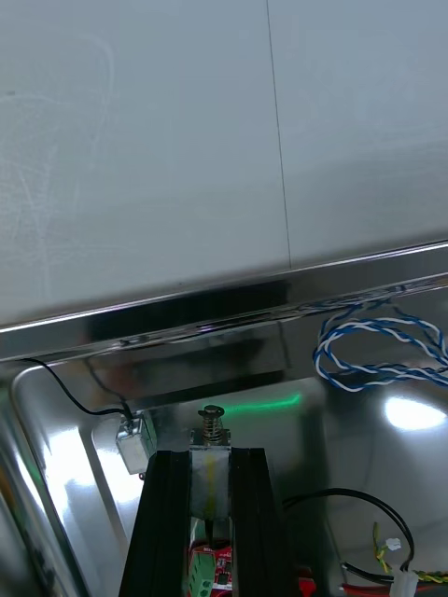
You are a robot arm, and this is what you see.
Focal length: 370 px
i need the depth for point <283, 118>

roughly 131 mm

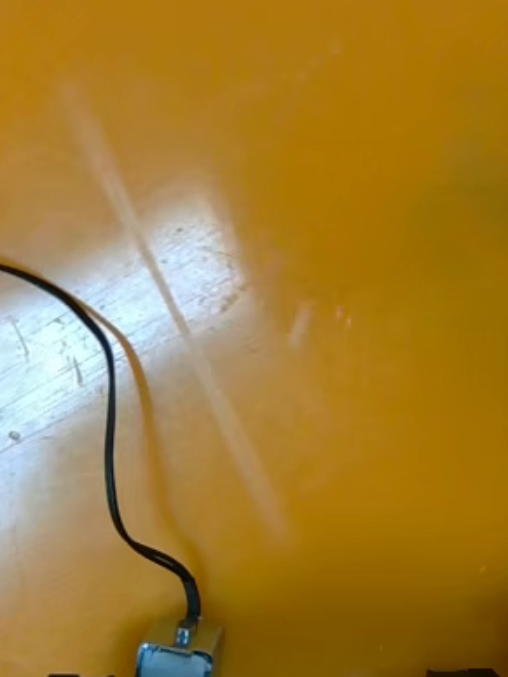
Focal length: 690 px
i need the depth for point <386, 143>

roughly 98 mm

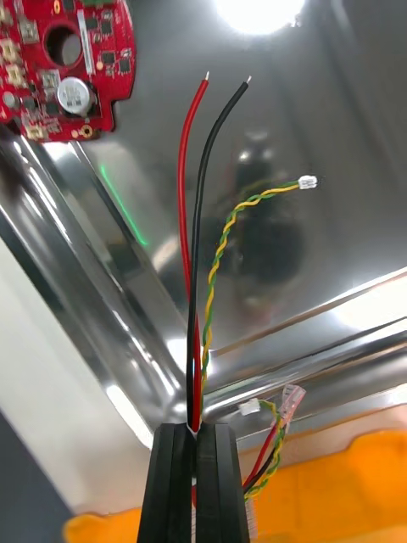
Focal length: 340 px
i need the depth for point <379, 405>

roughly 182 mm

